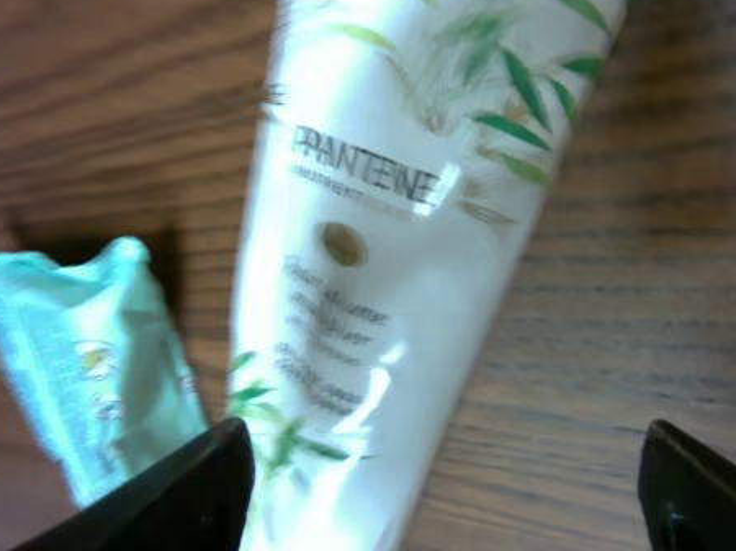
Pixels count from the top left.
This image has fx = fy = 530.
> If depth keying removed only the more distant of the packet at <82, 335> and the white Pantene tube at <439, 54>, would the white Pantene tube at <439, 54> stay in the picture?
Yes.
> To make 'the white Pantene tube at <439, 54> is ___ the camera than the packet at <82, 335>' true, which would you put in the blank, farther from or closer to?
Closer to.
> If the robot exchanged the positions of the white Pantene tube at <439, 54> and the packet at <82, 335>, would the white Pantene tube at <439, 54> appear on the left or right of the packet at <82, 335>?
Left.
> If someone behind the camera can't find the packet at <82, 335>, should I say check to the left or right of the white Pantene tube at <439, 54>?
Left.
